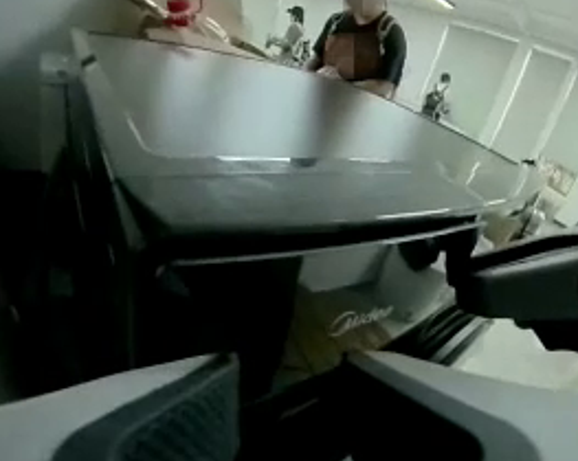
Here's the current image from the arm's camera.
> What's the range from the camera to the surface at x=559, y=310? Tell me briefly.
Seen from the camera, the surface at x=559, y=310 lies at a depth of 138 mm.
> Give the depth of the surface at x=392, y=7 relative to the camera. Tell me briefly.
The surface at x=392, y=7 is at a depth of 5033 mm.
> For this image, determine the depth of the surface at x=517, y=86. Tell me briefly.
In camera coordinates, the surface at x=517, y=86 has a depth of 4573 mm.
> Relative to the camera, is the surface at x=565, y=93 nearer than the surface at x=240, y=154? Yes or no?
no
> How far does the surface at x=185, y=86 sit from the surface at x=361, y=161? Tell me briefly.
The distance of the surface at x=361, y=161 from the surface at x=185, y=86 is about 159 mm.
